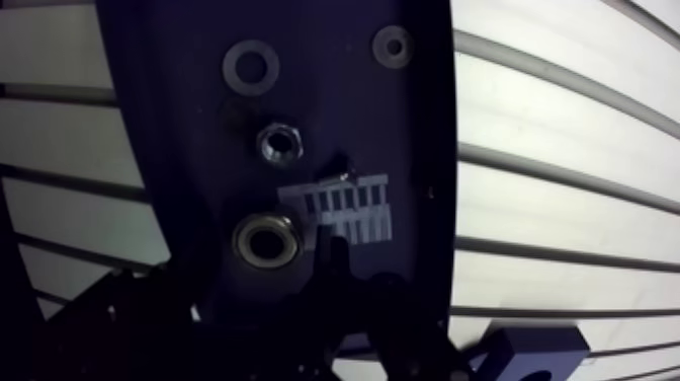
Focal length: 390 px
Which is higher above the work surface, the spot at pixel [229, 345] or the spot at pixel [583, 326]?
spot at pixel [229, 345]
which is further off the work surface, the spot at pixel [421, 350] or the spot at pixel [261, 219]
spot at pixel [421, 350]
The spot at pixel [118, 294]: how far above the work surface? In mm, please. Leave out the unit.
76
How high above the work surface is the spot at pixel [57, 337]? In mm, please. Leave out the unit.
101
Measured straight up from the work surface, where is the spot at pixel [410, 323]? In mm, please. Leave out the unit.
88
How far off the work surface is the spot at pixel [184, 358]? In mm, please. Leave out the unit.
105
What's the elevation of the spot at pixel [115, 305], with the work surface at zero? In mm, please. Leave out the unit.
81
